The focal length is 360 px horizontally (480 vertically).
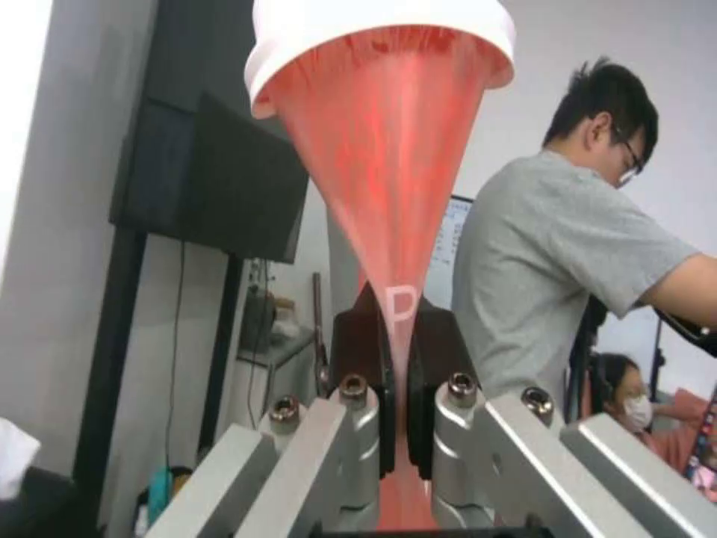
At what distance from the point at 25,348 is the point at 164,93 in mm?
424

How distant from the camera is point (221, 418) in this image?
132.6 centimetres

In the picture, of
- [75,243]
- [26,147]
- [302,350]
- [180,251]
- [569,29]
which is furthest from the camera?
[569,29]

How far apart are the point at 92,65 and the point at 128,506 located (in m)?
0.801

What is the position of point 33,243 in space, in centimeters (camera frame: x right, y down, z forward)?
(-55.4, -3.5, 61.2)

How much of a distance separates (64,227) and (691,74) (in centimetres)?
348.9

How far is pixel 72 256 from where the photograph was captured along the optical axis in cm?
68.4

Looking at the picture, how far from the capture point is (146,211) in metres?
0.563

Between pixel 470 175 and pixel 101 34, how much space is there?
2.439 m

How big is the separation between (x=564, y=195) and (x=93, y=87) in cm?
96.1

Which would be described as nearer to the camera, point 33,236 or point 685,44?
point 33,236

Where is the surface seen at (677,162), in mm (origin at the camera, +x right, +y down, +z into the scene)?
(2181, -559, 2472)

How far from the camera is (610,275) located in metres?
0.733

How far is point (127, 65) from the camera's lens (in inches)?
29.13

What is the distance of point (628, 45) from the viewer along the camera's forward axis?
2575 mm

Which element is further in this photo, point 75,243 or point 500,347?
point 500,347

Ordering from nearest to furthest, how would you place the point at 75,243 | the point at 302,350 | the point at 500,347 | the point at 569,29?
1. the point at 75,243
2. the point at 500,347
3. the point at 302,350
4. the point at 569,29

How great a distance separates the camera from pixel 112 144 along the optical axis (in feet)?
2.397

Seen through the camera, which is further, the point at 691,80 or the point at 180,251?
the point at 691,80

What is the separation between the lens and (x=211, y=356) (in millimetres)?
1247

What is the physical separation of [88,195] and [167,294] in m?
0.305

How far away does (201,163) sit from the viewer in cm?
69.2

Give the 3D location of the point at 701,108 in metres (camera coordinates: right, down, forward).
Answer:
(2.307, -0.823, 2.438)
